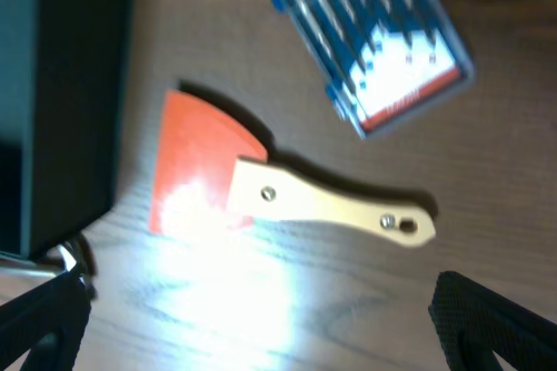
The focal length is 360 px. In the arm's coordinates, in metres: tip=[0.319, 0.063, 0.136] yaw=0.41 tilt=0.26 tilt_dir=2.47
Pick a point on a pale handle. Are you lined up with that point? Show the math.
Pale handle: at (271, 194)
Spot straight below the gripper: (284, 183)
Error right in the image ≈ -0.008 m
Error up in the image ≈ -0.008 m
Image right, in the arm's axes = (cos(yaw), sin(yaw)) = (cos(0.41), sin(0.41)) = (0.917, 0.399)
Image up, in the arm's axes = (-sin(yaw), cos(yaw)) = (-0.399, 0.917)
Move = error right · image right + error up · image up = -0.008 · (0.917, 0.399) + (-0.008) · (-0.399, 0.917) = (-0.004, -0.011) m
Target = tip + move = (0.319, 0.063) + (-0.004, -0.011) = (0.315, 0.052) m
Length of the move = √((-0.004)² + (-0.011)²) = 0.012 m
Lined up (within 0.02 m)? 0.012 < 0.02, so yes
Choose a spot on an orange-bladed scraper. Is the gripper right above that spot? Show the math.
Orange-bladed scraper: at (219, 188)
Spot straight below the gripper: (284, 183)
Error right in the image ≈ -0.043 m
Error up in the image ≈ -0.005 m
Image right, in the arm's axes = (cos(yaw), sin(yaw)) = (cos(0.41), sin(0.41)) = (0.917, 0.399)
Image up, in the arm's axes = (-sin(yaw), cos(yaw)) = (-0.399, 0.917)
Move = error right · image right + error up · image up = -0.043 · (0.917, 0.399) + (-0.005) · (-0.399, 0.917) = (-0.037, -0.022) m
Target = tip + move = (0.319, 0.063) + (-0.037, -0.022) = (0.282, 0.041) m
Length of the move = √((-0.037)² + (-0.022)²) = 0.043 m
Lined up (within 0.02 m)? 0.043 ≥ 0.02, so no
